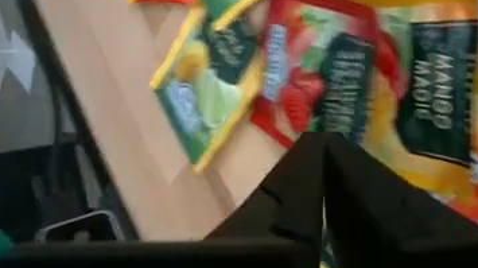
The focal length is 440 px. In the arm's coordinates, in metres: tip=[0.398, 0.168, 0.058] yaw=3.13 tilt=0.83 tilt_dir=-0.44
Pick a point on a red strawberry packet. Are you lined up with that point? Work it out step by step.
Red strawberry packet: pixel (322, 26)
Spot straight below the gripper: (425, 125)
Error right in the image ≈ -0.046 m
Error up in the image ≈ 0.034 m
Image right, in the arm's axes = (cos(yaw), sin(yaw)) = (cos(3.13), sin(3.13)) = (-1.000, 0.012)
Image up, in the arm's axes = (-sin(yaw), cos(yaw)) = (-0.012, -1.000)
Move = error right × image right + error up × image up = -0.046 × (-1.000, 0.012) + 0.034 × (-0.012, -1.000) = (0.046, -0.035) m
Target = tip + move = (0.398, 0.168) + (0.046, -0.035) = (0.444, 0.133) m
Distance to move = √(0.046² + (-0.035)²) = 0.058 m
Lined up (within 0.02 m)? 0.058 ≥ 0.02, so no
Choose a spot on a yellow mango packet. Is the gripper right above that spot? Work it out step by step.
Yellow mango packet: pixel (418, 128)
Spot straight below the gripper: (425, 125)
Error right in the image ≈ -0.003 m
Error up in the image ≈ -0.001 m
Image right, in the arm's axes = (cos(yaw), sin(yaw)) = (cos(3.13), sin(3.13)) = (-1.000, 0.012)
Image up, in the arm's axes = (-sin(yaw), cos(yaw)) = (-0.012, -1.000)
Move = error right × image right + error up × image up = -0.003 × (-1.000, 0.012) + (-0.001) × (-0.012, -1.000) = (0.003, 0.001) m
Target = tip + move = (0.398, 0.168) + (0.003, 0.001) = (0.401, 0.169) m
Distance to move = √(0.003² + 0.001²) = 0.003 m
Lined up (within 0.02 m)? 0.003 < 0.02, so yes
